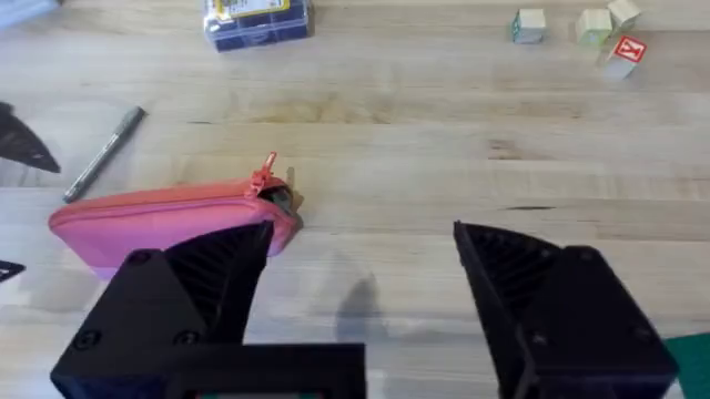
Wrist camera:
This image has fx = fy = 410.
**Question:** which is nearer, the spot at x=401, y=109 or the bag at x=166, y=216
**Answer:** the bag at x=166, y=216

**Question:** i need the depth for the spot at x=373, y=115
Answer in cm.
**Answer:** 50.1 cm

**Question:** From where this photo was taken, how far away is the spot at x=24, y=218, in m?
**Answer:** 0.482 m

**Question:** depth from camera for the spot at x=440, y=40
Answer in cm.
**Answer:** 53.2 cm

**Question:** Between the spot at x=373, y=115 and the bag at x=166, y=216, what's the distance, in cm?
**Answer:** 26.0 cm

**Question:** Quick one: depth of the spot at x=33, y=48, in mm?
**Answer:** 565 mm

